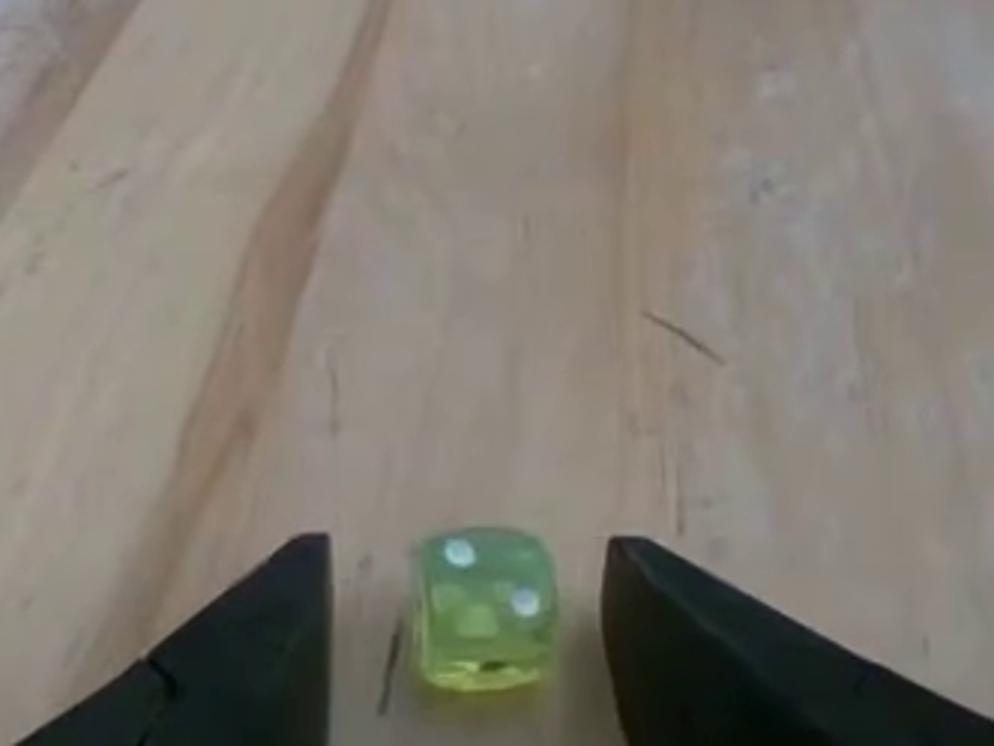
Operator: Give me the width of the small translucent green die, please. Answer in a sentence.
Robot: A gripper closing on the small translucent green die needs an opening of about 0.6 in.
